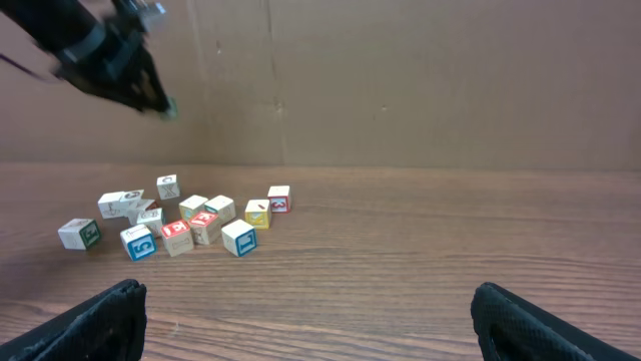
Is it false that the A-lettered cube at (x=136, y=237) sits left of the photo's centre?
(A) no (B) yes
A

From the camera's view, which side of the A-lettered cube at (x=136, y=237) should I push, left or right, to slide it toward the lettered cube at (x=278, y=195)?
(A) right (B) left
B

